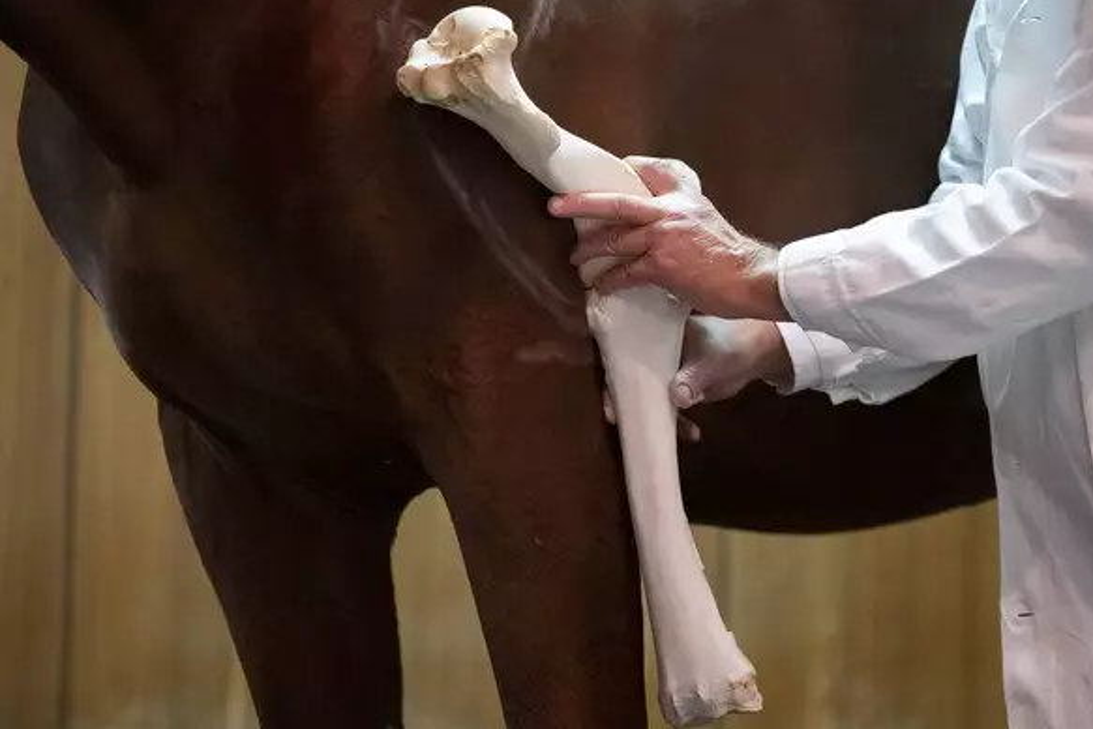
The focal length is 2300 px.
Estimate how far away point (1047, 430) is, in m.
1.946
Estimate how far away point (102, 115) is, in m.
1.869
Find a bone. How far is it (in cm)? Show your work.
Pixel: (623, 345)
Edges: (477, 8), (735, 711)
Span in pixels = √((735 - 477)² + (711 - 8)²) = 749 px
True span ≈ 60.0 cm
Depth = focal length · true span / span in pixels = 2300 · 60.0 / 749 = 184.2 cm
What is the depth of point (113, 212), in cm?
193.1
